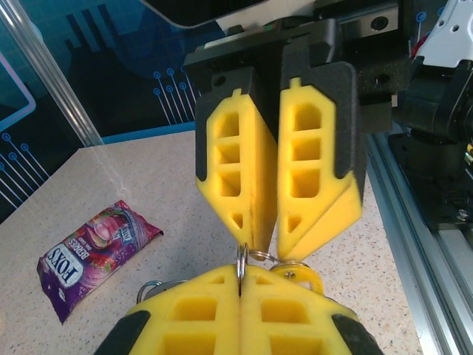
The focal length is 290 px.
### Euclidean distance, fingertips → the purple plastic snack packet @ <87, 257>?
~37.5 centimeters.

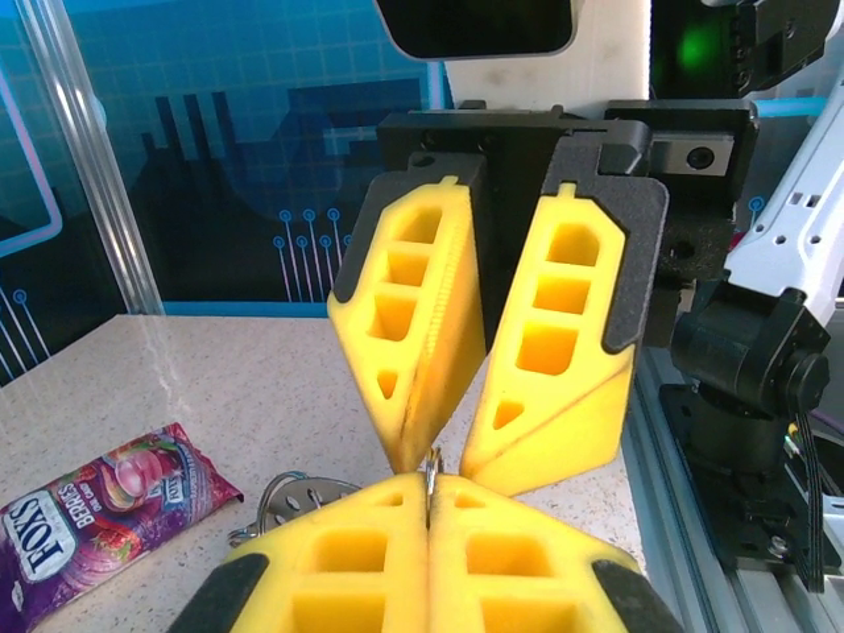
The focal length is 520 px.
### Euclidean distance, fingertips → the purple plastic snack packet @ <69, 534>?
~38.8 centimeters.

